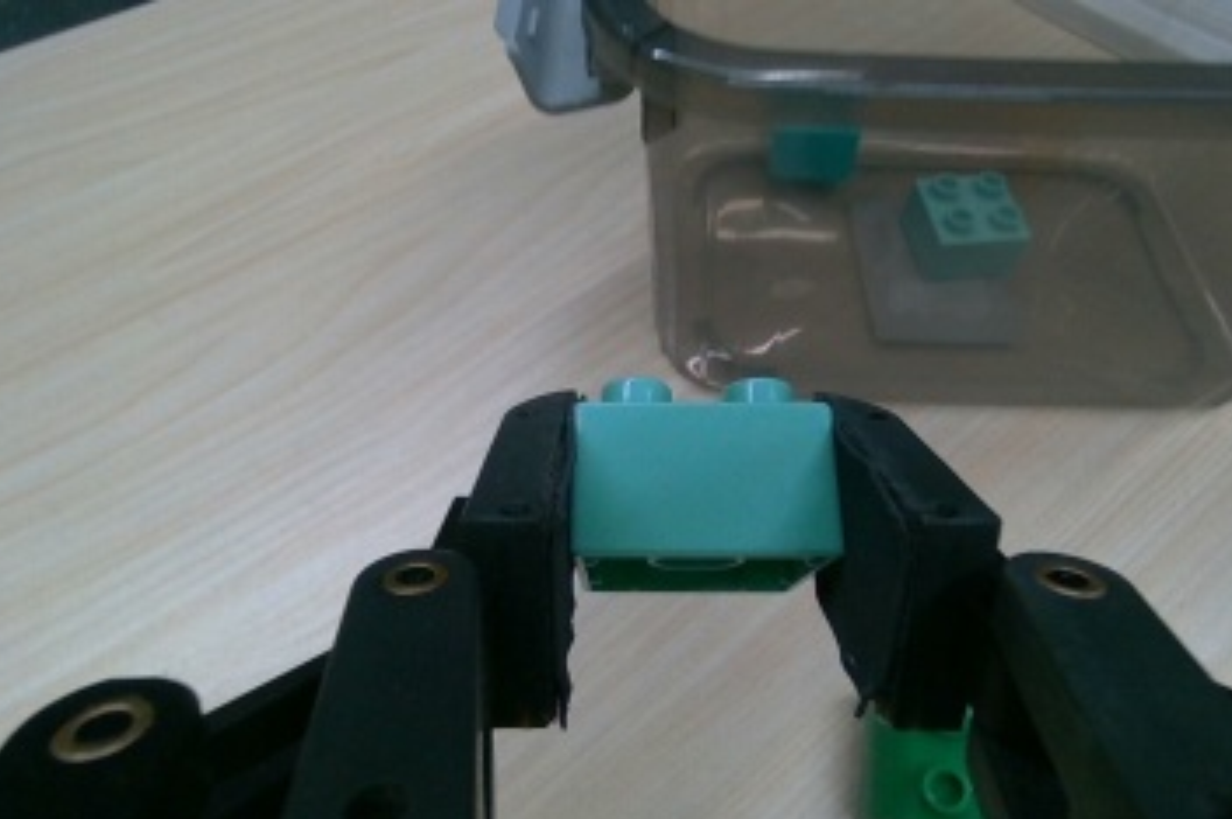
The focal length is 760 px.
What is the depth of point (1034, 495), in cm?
23.2
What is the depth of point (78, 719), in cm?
5.7
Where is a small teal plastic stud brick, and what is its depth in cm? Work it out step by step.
Position in the image: (967, 232)
Edges: (904, 225), (1027, 225)
Apparent size = 1027 - 904 = 123 px
Actual size ≈ 2.6 cm
Distance from the camera = focal length · actual size / apparent size = 760 · 2.6 / 123 = 16.1 cm
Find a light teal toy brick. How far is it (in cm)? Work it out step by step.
Position in the image: (705, 509)
Edges: (707, 404), (707, 589)
Apparent size = 589 - 404 = 185 px
Actual size ≈ 2.5 cm
Distance from the camera = focal length · actual size / apparent size = 760 · 2.5 / 185 = 10.3 cm
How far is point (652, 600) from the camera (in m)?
0.214
